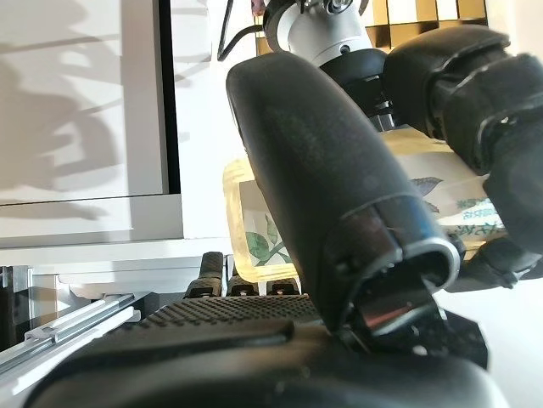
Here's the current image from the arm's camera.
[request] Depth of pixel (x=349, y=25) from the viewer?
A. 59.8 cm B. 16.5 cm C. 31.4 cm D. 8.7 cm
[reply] B. 16.5 cm
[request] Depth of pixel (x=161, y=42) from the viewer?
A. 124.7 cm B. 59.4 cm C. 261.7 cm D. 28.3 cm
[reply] D. 28.3 cm
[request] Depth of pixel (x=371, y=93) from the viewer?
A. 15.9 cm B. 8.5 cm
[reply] A. 15.9 cm
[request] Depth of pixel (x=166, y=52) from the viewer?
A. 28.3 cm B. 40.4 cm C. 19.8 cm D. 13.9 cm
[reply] A. 28.3 cm
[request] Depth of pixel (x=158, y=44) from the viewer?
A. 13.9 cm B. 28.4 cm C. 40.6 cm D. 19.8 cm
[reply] B. 28.4 cm
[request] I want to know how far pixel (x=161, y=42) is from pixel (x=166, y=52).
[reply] 1.2 cm
